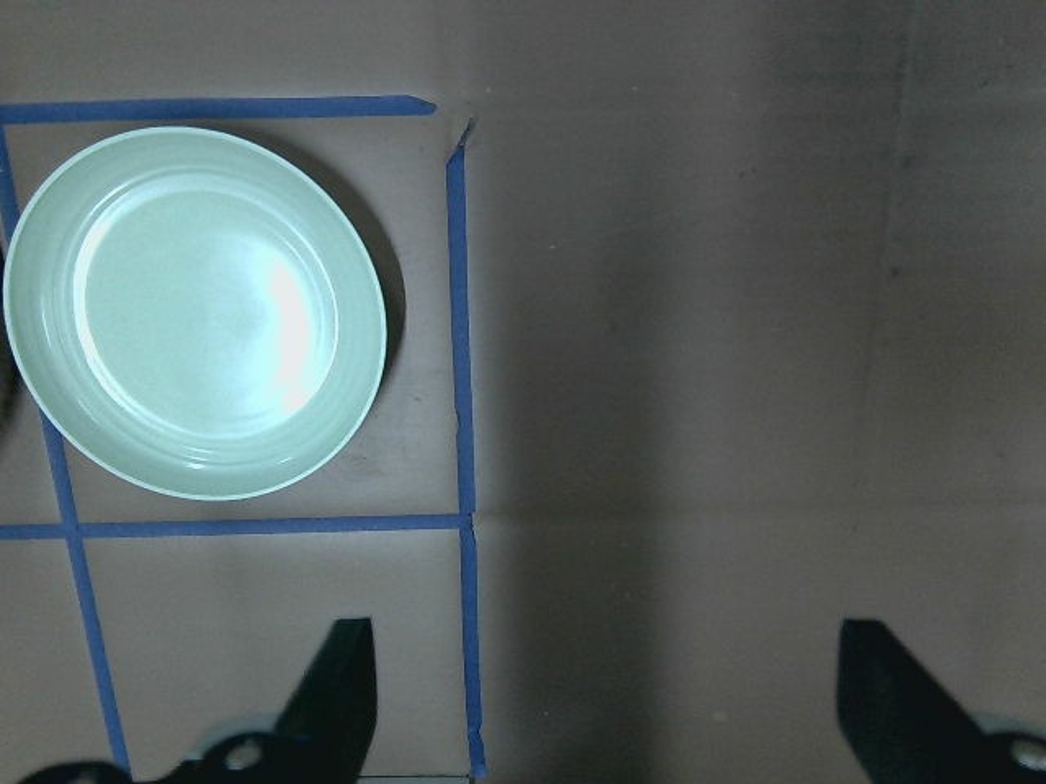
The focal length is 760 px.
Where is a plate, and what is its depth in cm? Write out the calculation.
Position in the image: (193, 311)
Endpoints: (194, 128), (194, 497)
Span in the image = 497 - 128 = 369 px
Actual span ≈ 20.1 cm
Depth = focal length × actual span / span in the image = 760 × 20.1 / 369 = 41.4 cm
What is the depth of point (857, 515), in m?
0.470
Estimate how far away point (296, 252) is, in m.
0.412
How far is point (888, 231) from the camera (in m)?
0.424
